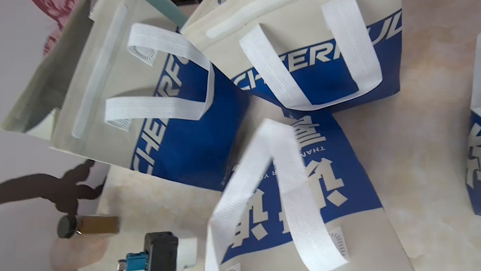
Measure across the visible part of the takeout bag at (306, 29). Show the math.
Actual size ≈ 21.7 cm
Edges: (181, 29), (401, 29)
Size in pixels = 401 - 181 = 220 px
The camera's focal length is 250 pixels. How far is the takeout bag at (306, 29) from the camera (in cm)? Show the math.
Depth = focal length · actual size / size in pixels = 250 · 21.7 / 220 = 24.7 cm
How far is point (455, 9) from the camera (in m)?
0.387
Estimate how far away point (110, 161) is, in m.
0.297
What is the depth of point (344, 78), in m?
0.305
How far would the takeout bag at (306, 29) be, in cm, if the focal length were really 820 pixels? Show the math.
Depth = focal length · actual size / size in pixels = 820 · 21.7 / 220 = 80.9 cm
